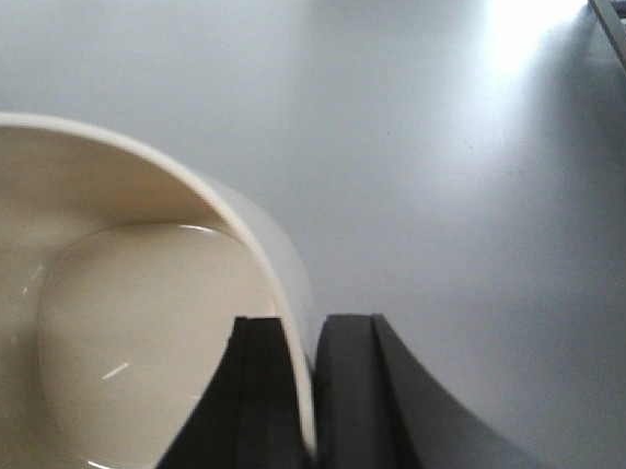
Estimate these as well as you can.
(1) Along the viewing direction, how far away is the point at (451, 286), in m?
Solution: 1.102 m
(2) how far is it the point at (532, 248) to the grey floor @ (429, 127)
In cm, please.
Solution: 64.8 cm
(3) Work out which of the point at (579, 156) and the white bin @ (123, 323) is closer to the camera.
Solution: the white bin @ (123, 323)
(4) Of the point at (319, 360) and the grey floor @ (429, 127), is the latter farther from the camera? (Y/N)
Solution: Y
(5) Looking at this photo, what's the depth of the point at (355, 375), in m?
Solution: 0.096 m
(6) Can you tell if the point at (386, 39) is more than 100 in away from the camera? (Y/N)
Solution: N
